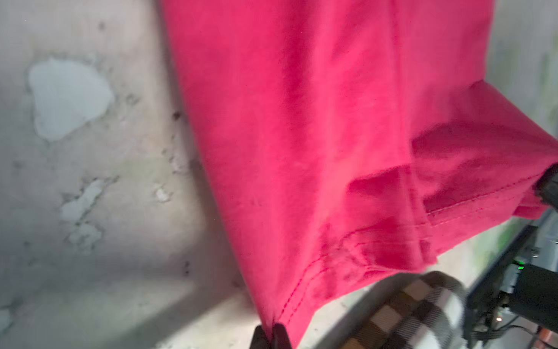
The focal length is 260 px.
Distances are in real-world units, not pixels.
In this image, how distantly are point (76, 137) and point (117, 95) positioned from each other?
0.02 meters

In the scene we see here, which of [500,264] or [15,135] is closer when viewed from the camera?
[15,135]

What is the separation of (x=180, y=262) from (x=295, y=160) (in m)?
0.06

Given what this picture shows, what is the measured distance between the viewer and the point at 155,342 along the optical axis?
9.2 cm

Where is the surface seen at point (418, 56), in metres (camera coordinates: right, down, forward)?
(0.070, -0.055, 0.134)

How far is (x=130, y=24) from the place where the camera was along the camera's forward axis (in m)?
0.07

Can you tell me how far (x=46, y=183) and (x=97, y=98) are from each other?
0.03 meters

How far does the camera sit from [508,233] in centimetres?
33.7

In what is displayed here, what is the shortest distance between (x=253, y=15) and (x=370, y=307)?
7.23 inches

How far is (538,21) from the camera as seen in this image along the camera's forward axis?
24.3 cm

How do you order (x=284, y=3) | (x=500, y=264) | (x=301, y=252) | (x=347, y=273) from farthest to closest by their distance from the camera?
(x=500, y=264) > (x=347, y=273) > (x=301, y=252) > (x=284, y=3)

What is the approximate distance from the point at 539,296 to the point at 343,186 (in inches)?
13.72

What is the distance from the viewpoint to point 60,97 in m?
0.07

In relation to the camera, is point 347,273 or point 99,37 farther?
point 347,273

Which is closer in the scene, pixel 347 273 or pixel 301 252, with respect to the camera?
pixel 301 252

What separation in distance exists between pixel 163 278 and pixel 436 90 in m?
0.17

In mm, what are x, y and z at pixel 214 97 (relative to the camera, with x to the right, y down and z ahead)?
(-21, -23, 82)

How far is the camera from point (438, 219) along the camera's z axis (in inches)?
6.32

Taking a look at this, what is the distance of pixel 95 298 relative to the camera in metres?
0.08

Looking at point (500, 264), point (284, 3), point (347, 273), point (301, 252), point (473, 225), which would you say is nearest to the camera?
point (284, 3)

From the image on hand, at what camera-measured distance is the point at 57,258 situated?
0.233ft

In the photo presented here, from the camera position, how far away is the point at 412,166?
13.7 centimetres

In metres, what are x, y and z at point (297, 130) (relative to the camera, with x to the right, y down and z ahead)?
(0.006, -0.015, 0.096)
